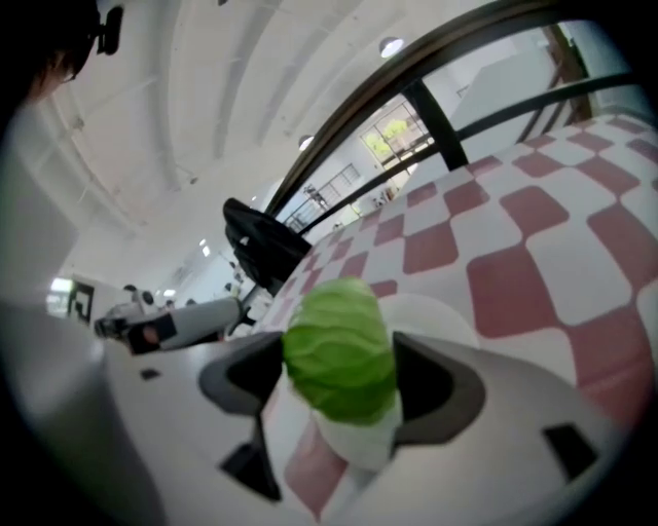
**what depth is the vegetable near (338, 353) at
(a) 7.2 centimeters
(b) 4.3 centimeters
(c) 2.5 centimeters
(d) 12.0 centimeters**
a

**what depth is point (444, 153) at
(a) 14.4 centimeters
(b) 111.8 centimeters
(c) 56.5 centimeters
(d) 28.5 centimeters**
d

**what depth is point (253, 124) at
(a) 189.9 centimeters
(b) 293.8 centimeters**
b

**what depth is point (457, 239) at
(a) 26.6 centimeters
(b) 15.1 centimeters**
b

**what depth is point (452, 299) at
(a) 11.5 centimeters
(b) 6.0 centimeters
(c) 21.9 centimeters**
a

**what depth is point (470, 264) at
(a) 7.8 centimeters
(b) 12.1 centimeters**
b

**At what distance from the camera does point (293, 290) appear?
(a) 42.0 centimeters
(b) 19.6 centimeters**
a

